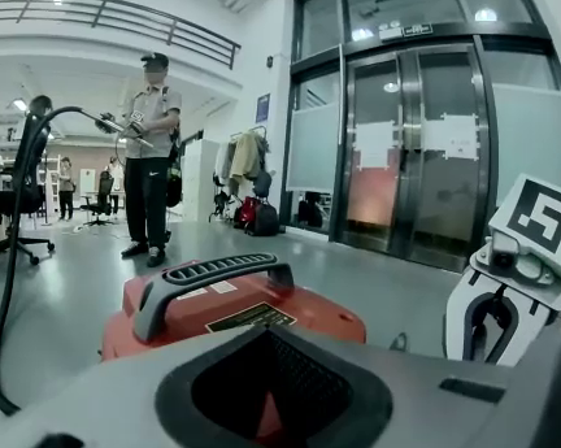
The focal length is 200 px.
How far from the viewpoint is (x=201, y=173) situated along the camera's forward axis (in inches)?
141.93

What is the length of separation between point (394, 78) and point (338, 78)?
2.755 feet

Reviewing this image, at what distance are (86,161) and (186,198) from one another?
499.6 cm

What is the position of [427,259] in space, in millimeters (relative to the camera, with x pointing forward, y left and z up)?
(1869, -1614, -371)

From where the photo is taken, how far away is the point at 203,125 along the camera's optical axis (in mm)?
4603

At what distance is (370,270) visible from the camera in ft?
5.164

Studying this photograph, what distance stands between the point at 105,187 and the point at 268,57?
12.660 feet

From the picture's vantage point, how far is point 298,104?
2.964 meters

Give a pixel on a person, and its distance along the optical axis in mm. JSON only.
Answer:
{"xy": [151, 152], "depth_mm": 1242}

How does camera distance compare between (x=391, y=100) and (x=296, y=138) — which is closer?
(x=391, y=100)

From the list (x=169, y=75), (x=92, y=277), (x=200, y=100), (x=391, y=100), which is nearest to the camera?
(x=92, y=277)

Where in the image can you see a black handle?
(220,278)

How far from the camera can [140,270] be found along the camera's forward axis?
1.091 meters

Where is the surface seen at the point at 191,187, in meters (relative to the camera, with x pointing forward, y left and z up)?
(3.842, 1.864, 0.780)

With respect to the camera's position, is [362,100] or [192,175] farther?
[192,175]

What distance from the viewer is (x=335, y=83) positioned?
247.5 centimetres

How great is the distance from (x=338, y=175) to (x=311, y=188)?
0.513 meters

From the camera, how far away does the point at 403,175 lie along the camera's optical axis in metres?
1.997

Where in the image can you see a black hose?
(12,249)

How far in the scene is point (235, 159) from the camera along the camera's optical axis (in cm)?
264.2
